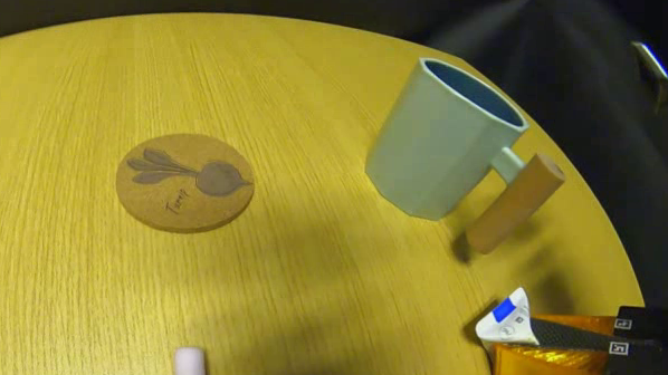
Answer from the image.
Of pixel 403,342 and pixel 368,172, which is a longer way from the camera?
pixel 368,172
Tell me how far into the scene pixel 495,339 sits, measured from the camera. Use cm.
~17 centimeters
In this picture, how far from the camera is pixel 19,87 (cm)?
~22 centimeters
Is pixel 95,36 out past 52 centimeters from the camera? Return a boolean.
false
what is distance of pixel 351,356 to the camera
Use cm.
~15 centimeters
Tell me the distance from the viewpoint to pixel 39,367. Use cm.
~9 centimeters
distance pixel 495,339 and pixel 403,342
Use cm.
~6 centimeters
